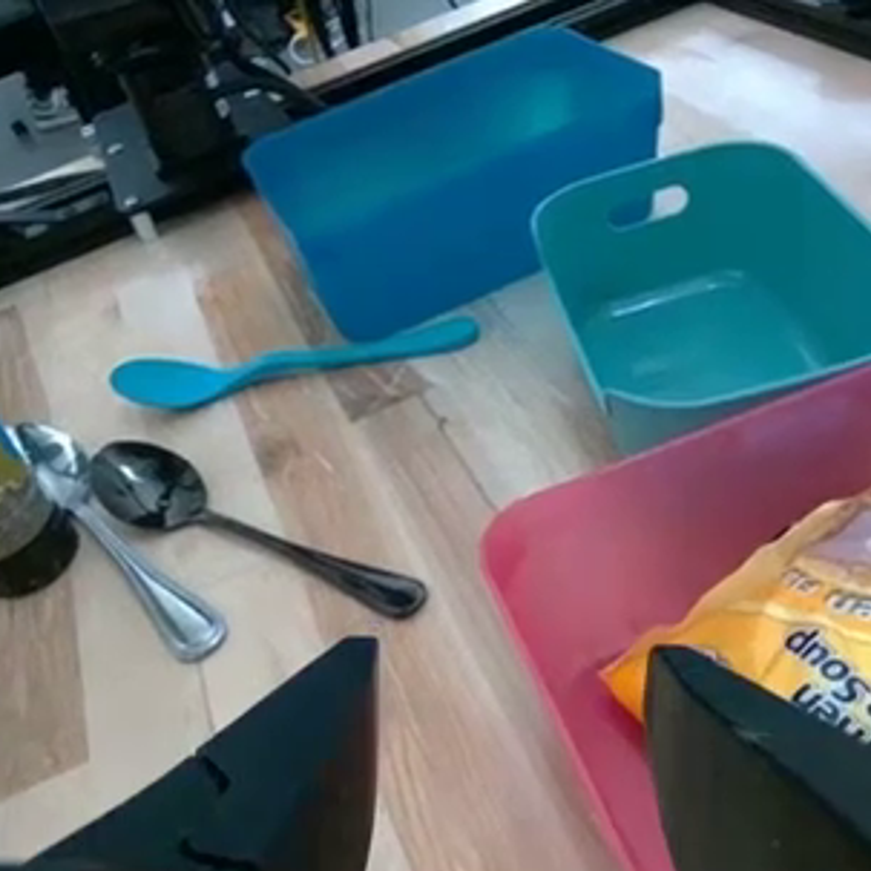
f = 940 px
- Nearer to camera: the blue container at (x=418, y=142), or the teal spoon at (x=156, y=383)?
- the teal spoon
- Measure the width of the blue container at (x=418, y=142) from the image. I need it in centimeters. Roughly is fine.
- around 18 centimeters
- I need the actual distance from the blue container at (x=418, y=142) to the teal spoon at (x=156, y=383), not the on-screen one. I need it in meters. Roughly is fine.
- around 0.20 meters
